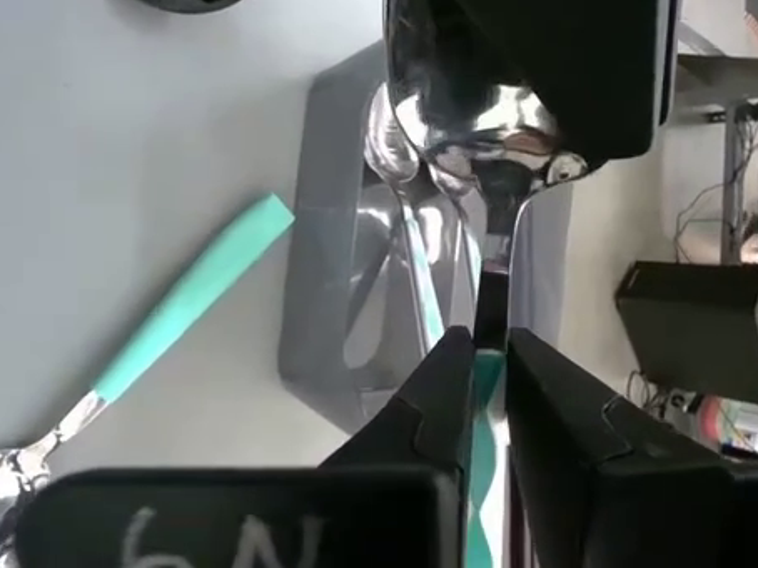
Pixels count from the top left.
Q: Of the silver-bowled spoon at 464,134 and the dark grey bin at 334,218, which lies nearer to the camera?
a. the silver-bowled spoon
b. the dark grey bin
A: a
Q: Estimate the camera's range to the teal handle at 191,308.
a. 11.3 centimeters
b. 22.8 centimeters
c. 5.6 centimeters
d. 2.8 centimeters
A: b
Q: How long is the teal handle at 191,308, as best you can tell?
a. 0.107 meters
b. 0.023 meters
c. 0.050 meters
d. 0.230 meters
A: a
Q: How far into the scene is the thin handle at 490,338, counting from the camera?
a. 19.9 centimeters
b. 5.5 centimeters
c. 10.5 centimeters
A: c
